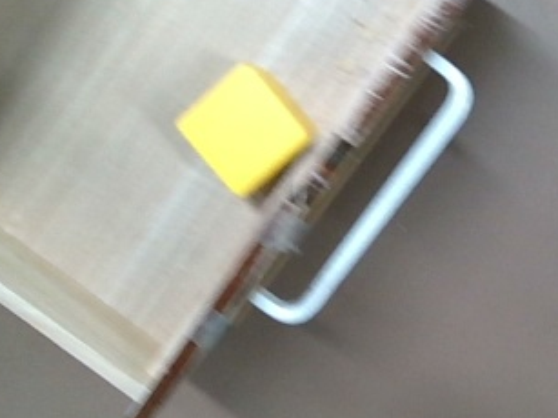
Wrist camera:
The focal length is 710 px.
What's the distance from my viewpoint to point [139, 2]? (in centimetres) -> 41.3
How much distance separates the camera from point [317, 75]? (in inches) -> 15.7
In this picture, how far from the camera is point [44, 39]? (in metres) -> 0.427
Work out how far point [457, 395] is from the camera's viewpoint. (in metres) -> 0.502
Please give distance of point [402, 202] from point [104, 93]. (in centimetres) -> 21.3
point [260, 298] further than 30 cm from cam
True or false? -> true
